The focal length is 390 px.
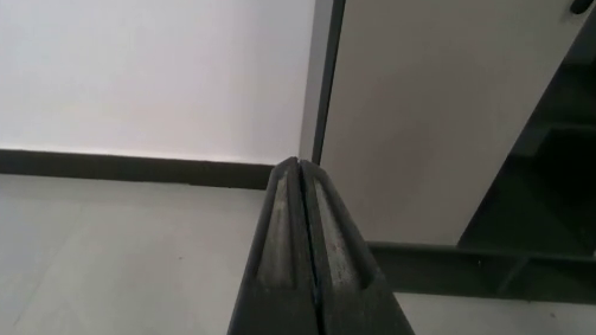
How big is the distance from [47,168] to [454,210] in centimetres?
63.5

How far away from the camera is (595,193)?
0.511 metres

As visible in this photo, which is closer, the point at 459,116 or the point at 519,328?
the point at 459,116

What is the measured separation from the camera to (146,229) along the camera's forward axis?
1.921ft

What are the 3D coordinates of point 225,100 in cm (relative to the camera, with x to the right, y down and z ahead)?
(-10.9, -10.1, 57.3)

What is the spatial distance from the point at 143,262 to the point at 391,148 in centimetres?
38.5

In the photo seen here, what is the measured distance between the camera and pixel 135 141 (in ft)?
2.007

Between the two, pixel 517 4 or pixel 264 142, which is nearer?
pixel 517 4

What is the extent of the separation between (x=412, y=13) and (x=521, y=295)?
471mm

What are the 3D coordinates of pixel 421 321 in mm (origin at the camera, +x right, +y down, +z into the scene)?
(166, 210, 528)

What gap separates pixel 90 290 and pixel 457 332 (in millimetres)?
501

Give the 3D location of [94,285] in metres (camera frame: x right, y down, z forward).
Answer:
(-0.281, 0.162, 0.499)

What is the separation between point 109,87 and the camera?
0.549 metres

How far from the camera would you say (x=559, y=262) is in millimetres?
620

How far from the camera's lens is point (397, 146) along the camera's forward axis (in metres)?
0.380

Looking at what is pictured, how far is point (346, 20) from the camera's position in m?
0.302

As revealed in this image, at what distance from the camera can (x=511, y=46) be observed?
0.324 metres

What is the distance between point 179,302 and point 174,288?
0.024m

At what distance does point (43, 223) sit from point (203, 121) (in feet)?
0.984

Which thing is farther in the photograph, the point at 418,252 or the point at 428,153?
the point at 418,252

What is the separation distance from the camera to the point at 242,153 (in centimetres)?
63.7
